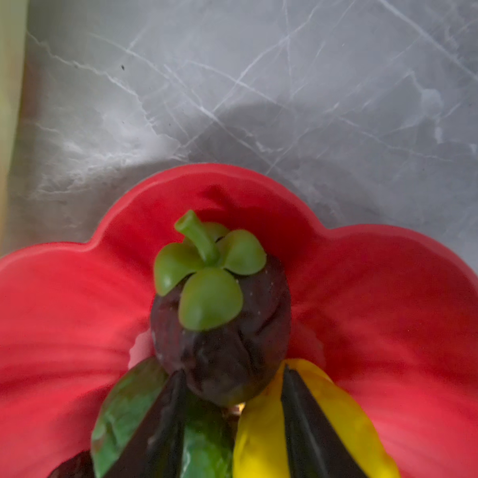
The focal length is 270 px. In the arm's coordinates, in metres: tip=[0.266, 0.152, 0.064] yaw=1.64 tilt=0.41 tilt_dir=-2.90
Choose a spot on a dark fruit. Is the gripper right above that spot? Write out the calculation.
Dark fruit: pixel (221, 343)
Going straight down, the gripper lands at: (227, 386)
Error right in the picture ≈ -0.001 m
Error up in the picture ≈ 0.018 m
Picture right, in the arm's axes = (cos(yaw), sin(yaw)) = (cos(1.64), sin(1.64)) = (-0.069, 0.998)
Picture up, in the arm's axes = (-sin(yaw), cos(yaw)) = (-0.998, -0.069)
Move = error right × picture right + error up × picture up = -0.001 × (-0.069, 0.998) + 0.018 × (-0.998, -0.069) = (-0.018, -0.002) m
Target = tip + move = (0.266, 0.152) + (-0.018, -0.002) = (0.248, 0.150) m
Distance to move = √((-0.018)² + (-0.002)²) = 0.018 m
Lined up (within 0.02 m)? 0.018 < 0.02, so yes
